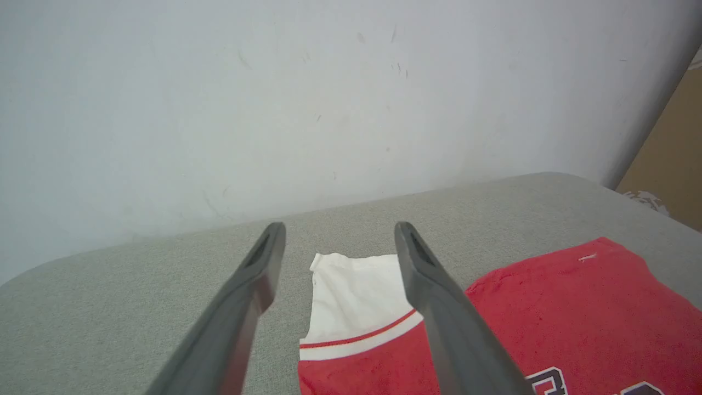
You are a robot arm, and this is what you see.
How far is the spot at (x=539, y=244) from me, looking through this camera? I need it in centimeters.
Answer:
Around 37.7 cm.
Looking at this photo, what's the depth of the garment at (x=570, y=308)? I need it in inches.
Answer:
About 11.1 in.
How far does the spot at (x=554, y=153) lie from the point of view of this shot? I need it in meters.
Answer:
Approximately 0.761 m.
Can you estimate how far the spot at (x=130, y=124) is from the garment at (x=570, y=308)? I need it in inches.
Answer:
My estimate is 25.5 in.
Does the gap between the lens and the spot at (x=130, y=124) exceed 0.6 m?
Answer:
no
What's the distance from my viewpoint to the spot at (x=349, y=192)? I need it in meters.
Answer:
It's 0.617 m away.
